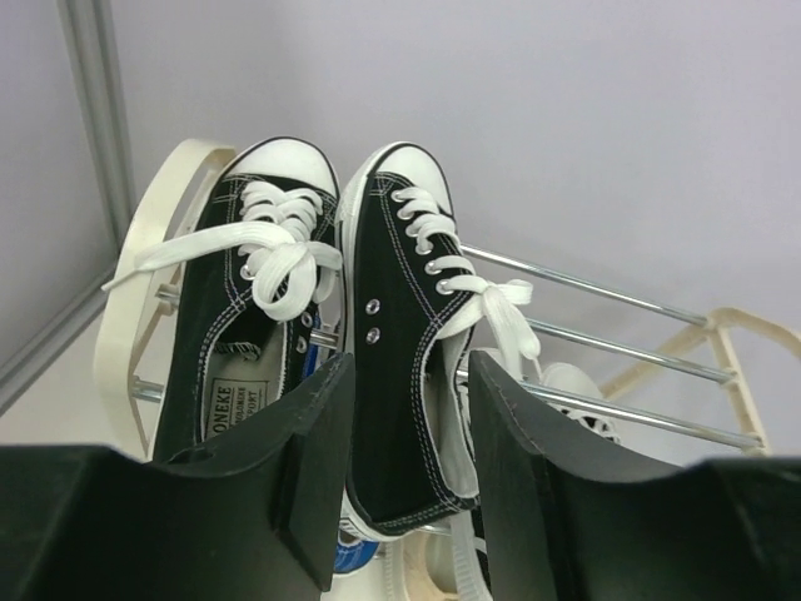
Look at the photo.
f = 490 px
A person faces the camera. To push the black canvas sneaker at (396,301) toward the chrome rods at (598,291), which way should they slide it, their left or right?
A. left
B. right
A.
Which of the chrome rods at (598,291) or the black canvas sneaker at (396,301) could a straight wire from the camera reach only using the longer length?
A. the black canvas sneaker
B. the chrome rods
B.
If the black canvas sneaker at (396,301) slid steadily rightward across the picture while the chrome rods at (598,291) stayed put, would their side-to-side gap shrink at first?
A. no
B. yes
B.
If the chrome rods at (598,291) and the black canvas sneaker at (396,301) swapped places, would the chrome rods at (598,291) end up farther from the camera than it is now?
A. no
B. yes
A.
